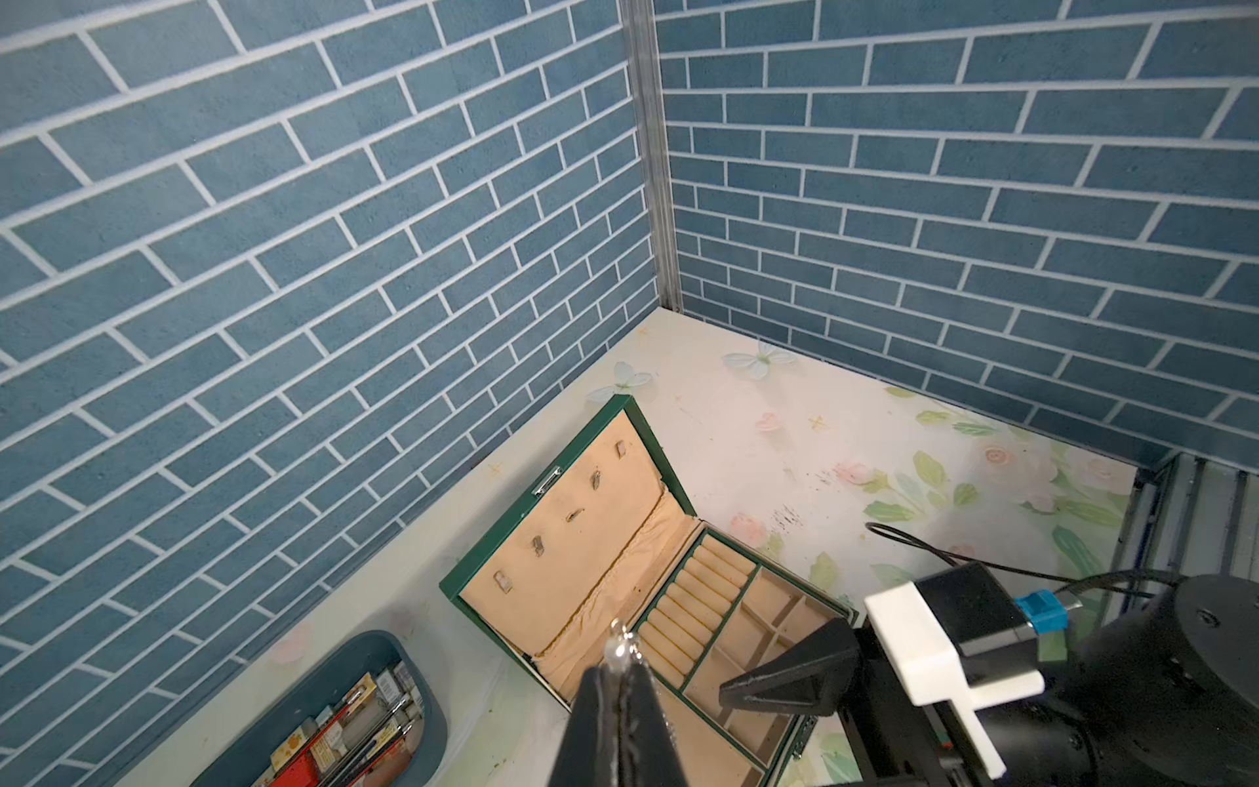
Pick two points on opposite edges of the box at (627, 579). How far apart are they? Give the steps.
Real span: about 31.4 cm
Opposite edges: (528, 488), (804, 742)
Span in pixels = sqrt((804 - 528)^2 + (742 - 488)^2) = 375 px
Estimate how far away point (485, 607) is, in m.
0.36
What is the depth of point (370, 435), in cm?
58.8
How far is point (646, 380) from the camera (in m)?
0.76
